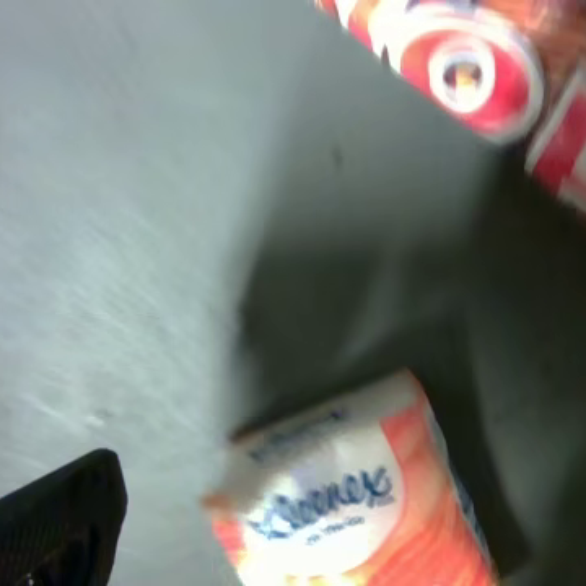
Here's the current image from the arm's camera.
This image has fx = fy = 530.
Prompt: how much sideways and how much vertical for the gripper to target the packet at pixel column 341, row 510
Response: left 0.6 centimeters and down 1.9 centimeters

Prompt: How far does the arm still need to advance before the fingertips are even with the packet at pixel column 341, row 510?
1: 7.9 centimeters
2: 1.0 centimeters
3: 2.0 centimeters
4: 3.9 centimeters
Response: 2: 1.0 centimeters

